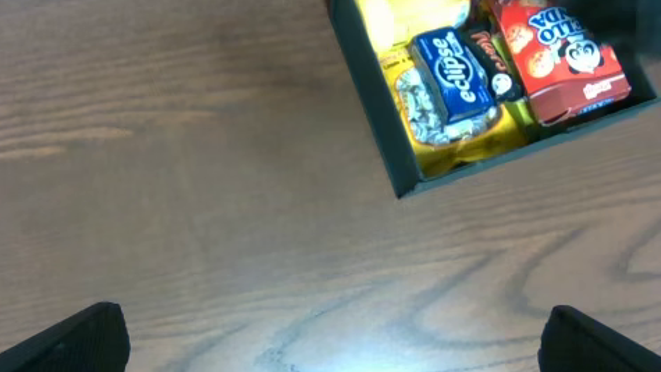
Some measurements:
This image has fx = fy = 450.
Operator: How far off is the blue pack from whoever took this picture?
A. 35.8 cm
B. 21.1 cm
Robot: A. 35.8 cm
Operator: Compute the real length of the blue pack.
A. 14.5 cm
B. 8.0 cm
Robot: B. 8.0 cm
